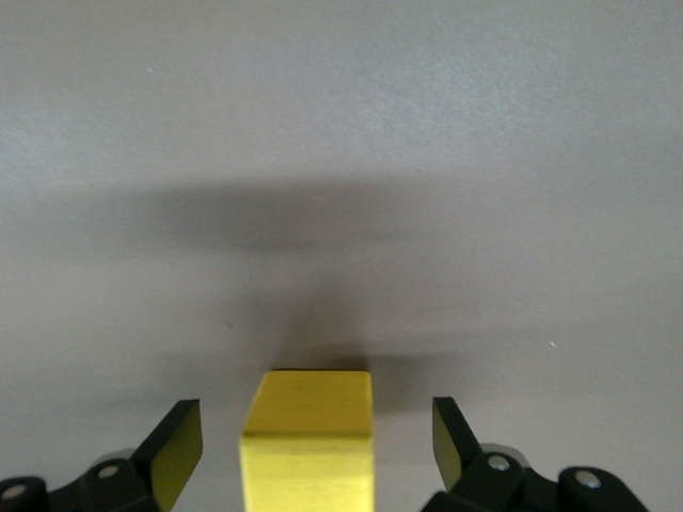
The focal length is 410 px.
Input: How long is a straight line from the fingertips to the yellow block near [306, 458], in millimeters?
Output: About 19 millimeters.
